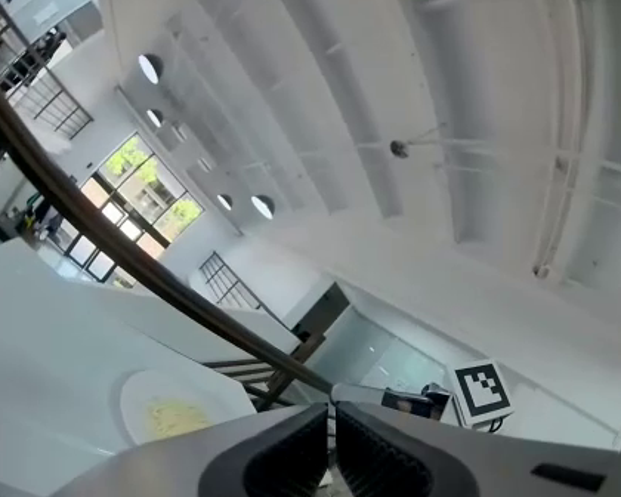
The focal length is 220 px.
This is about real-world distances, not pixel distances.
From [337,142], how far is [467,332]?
3.35 metres

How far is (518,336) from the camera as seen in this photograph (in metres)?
1.74

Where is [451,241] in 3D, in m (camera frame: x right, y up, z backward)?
(2.063, 0.162, -2.968)

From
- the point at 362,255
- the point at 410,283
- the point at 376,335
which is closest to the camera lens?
the point at 410,283

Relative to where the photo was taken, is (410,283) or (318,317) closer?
(410,283)

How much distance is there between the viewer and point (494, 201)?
6.950 ft

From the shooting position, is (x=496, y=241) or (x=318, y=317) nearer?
(x=496, y=241)

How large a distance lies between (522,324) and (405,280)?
1649mm

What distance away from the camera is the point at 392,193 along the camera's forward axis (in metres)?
3.67

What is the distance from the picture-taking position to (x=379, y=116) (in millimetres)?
2768

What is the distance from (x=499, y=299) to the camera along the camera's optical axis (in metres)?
2.12

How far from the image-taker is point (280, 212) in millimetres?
6637

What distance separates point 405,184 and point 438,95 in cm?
143.5

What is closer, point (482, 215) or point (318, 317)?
point (482, 215)

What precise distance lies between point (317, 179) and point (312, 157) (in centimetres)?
49.6

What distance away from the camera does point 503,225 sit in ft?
7.14

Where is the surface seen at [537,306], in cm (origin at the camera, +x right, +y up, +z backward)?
(259.2, -54.9, -178.0)

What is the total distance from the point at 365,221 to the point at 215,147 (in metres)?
4.64

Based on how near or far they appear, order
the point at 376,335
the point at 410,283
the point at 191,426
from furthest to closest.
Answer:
the point at 376,335, the point at 410,283, the point at 191,426

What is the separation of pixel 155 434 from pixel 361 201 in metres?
4.32

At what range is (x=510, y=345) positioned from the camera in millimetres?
1743

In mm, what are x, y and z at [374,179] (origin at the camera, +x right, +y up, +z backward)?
(1018, 1138, -3563)

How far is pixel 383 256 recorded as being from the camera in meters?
3.58
